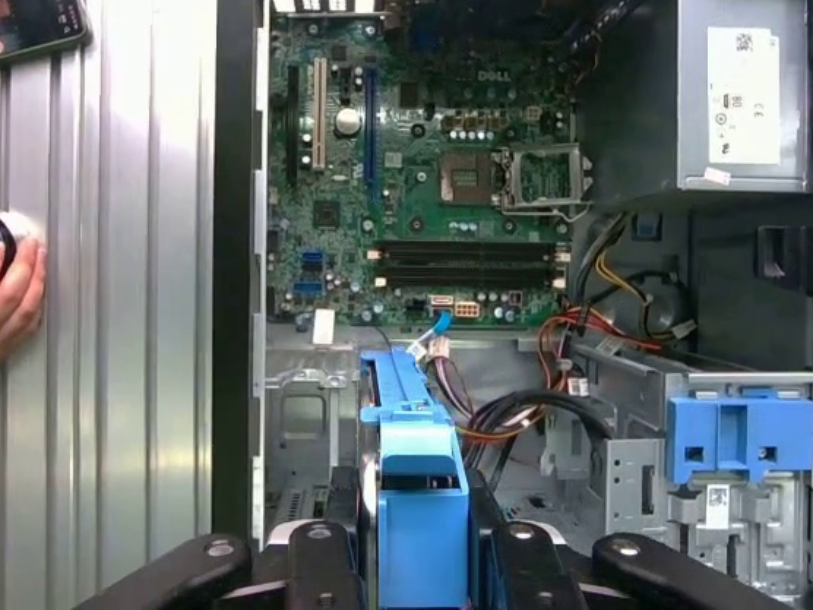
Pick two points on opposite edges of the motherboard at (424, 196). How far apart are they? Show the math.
Physical size ≈ 21.9 cm
Opposite edges: (421, 325), (429, 52)
Size in pixels = √((429 - 421)² + (325 - 52)²) = 273 px
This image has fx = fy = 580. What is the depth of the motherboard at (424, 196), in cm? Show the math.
Depth = focal length · physical size / size in pixels = 580 · 21.9 / 273 = 46.5 cm
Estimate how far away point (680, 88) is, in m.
0.33
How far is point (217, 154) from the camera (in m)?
0.30
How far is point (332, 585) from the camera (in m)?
0.09
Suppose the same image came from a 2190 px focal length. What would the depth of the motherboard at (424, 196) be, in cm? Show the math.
Depth = focal length · physical size / size in pixels = 2190 · 21.9 / 273 = 175.7 cm
